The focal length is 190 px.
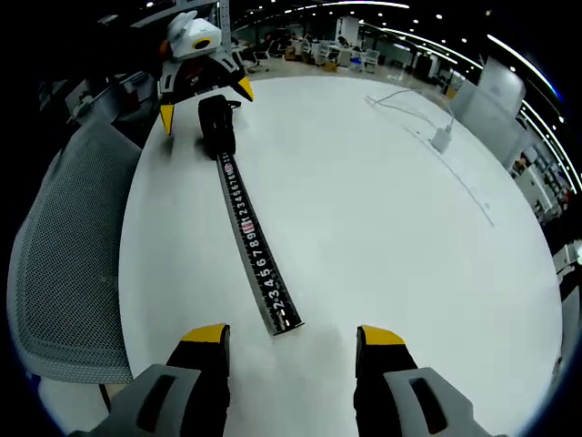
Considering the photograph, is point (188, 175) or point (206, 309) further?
point (188, 175)

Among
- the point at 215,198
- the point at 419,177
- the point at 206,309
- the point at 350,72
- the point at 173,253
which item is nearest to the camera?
the point at 206,309

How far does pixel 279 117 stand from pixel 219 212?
22.7 cm

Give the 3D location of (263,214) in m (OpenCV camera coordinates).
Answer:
(-0.032, -0.019, 0.202)

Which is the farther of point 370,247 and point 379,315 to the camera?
point 370,247

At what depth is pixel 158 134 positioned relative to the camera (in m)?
0.308

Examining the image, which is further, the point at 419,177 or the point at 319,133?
the point at 319,133

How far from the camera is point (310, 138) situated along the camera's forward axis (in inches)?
10.87

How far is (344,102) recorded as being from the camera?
37.3 centimetres

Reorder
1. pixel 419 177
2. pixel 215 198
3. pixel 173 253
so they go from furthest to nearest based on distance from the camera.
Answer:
pixel 419 177 → pixel 215 198 → pixel 173 253

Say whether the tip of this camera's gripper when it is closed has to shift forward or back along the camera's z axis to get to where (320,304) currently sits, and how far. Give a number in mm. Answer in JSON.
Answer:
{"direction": "forward", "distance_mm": 31}

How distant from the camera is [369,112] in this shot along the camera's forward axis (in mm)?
355

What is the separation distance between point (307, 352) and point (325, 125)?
338mm

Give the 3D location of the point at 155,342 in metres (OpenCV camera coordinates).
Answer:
(-0.133, 0.106, 0.126)

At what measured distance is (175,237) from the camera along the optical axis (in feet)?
0.607

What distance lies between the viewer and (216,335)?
3.31 inches

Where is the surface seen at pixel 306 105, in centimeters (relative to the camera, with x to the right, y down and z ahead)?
(2.9, -27.3, 34.8)

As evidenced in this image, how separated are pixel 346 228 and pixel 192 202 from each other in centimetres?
18.2

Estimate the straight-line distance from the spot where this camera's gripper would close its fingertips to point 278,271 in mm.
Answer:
48

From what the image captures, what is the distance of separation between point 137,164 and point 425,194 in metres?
0.493

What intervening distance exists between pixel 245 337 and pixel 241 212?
0.396 ft

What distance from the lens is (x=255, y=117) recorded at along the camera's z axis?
12.26 inches

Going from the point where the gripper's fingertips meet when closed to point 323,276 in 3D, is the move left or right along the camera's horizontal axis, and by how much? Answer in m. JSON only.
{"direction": "right", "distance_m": 0.023}

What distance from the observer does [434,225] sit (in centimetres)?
20.4

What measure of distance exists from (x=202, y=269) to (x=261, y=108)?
33.6 centimetres

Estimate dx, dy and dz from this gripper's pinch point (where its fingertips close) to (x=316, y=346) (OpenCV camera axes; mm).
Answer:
(15, 32, 13)

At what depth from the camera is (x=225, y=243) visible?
0.184 metres
